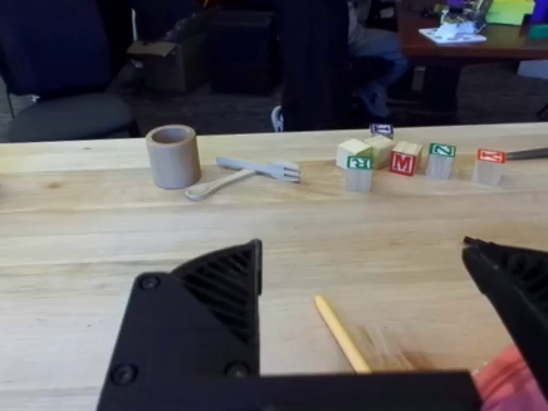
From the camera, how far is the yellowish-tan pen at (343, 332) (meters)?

0.360

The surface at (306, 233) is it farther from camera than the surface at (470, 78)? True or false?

False.

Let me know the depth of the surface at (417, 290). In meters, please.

0.407

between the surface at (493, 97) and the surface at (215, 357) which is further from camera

surface at (493, 97)

